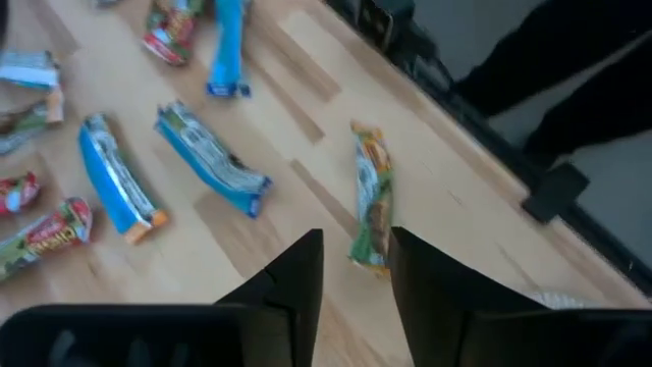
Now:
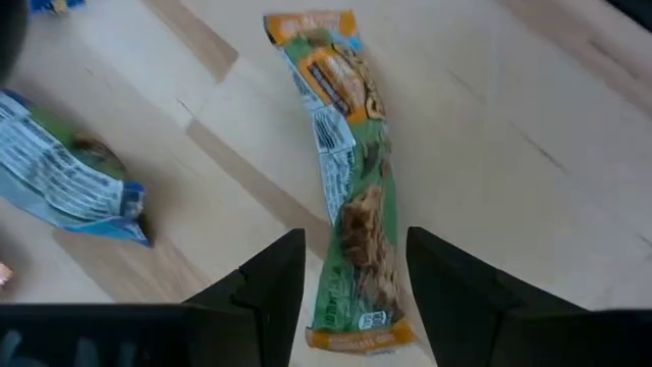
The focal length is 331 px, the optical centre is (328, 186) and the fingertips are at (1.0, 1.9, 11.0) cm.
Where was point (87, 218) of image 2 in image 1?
[239, 190]
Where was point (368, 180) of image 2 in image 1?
[383, 194]
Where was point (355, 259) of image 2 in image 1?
[373, 226]
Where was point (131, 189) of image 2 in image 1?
[266, 181]
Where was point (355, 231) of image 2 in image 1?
[375, 215]
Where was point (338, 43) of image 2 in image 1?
[376, 138]
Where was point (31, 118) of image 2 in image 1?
[215, 141]
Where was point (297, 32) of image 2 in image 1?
[362, 130]
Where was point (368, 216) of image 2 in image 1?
[382, 208]
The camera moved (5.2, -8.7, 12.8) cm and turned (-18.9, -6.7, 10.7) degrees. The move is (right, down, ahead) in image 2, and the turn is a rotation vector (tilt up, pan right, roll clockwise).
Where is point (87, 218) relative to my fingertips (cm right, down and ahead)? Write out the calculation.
Match in image 1: (239, 190)
Lens distortion: small
Corrected for the turn = (239, 190) rotated by (18.9, 6.7, -10.7) degrees = (269, 93)
Shift in x = 269 - 87 = 182 px
Pixels from centre = 269 - 328 = -59 px
Depth = (focal length * move right - pixels from centre * move ahead) / shift = (331 * 5.2 - (-59) * 12.8) / 182 = (1721.2 - (-755.2)) / 182 = 2476.4 / 182 = 13.6 cm
Right of the camera: about -10.1 cm
Down from the camera: about 1.3 cm
From the fingertips = (right, down, depth) - fingertips = (-10.1, 1.3, 13.6) - (1.0, 1.9, 11.0) = (-11.1, -0.6, 2.6) cm
Between the fingers? no
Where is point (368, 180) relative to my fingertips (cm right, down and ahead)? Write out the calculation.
Match in image 1: (383, 194)
Lens distortion: small
Corrected for the turn = (383, 194) rotated by (18.9, 6.7, -10.7) degrees = (418, 65)
Shift in y = 65 - 180 = -115 px
Pixels from centre = 65 - 186 = -121 px
Depth = (focal length * move down - pixels from centre * move ahead) / shift = (331 * (-8.7) - (-121) * 12.8) / (-115) = (-2879.7 - (-1548.8)) / (-115) = -1330.9 / (-115) = 11.6 cm
Right of the camera = (x - centre x) * depth / focal length = (368 - 328) * 11.6 / 331 = 1.4 cm
Down from the camera = (y - centre y) * depth / focal length = (180 - 186) * 11.6 / 331 = -0.2 cm
From the fingertips = (right, down, depth) - fingertips = (1.4, -0.2, 11.6) - (1.0, 1.9, 11.0) = (0.4, -2.1, 0.6) cm
Between the fingers? maybe
